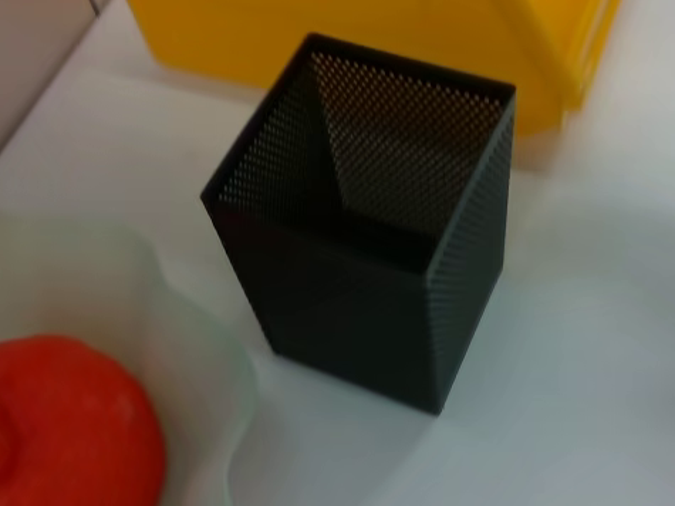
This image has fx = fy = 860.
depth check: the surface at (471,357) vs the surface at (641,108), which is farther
the surface at (641,108)
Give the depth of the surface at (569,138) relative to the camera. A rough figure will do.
~384 mm
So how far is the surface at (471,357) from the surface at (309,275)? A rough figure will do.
~99 mm
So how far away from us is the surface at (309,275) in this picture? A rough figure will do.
~262 mm
